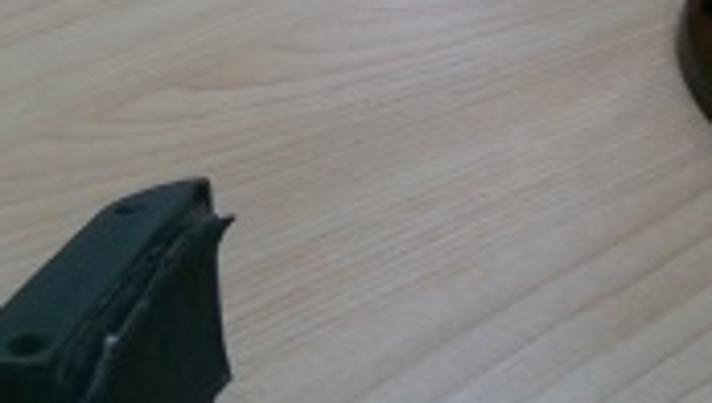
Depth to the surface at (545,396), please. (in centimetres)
Depth: 19.6 centimetres.
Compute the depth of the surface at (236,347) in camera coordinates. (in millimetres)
The depth is 205 millimetres.
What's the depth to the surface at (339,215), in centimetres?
Roughly 22.4 centimetres.
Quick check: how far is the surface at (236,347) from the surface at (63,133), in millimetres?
Estimated: 80 millimetres.
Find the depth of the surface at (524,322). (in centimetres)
20.6 centimetres.
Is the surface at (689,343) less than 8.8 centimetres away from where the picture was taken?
No
